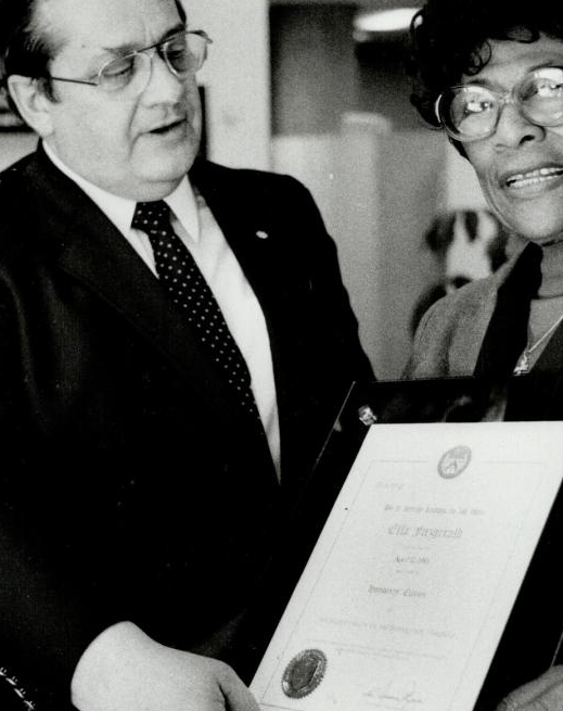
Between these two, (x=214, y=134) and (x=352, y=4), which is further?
(x=214, y=134)

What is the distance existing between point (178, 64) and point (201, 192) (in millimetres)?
204

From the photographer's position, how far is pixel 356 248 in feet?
15.1

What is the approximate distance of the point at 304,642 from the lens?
3.77 ft

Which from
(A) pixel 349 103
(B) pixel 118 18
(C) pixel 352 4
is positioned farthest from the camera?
(A) pixel 349 103

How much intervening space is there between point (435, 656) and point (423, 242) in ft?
10.8

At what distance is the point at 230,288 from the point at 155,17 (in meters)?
0.35

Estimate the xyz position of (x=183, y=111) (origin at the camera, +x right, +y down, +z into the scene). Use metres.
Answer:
(-0.12, -0.30, 1.48)

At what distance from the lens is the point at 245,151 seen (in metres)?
5.93

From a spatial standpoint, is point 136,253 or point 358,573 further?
point 136,253

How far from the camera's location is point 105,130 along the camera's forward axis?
1.47m

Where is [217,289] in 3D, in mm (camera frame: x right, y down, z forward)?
(-83, -86, 1543)

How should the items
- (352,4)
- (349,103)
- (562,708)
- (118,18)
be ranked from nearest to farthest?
1. (562,708)
2. (118,18)
3. (352,4)
4. (349,103)

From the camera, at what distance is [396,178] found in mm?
4629

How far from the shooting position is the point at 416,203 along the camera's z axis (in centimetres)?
438

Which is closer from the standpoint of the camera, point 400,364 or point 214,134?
point 400,364

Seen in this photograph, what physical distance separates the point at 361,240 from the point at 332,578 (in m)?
3.50

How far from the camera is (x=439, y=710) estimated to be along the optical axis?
1.02m

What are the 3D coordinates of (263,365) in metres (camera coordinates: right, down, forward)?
(-0.02, 0.01, 1.52)

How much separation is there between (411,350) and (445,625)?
24.3 inches

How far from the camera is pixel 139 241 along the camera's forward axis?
150 centimetres

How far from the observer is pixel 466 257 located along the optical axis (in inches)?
156

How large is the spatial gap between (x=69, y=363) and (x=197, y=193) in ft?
1.16
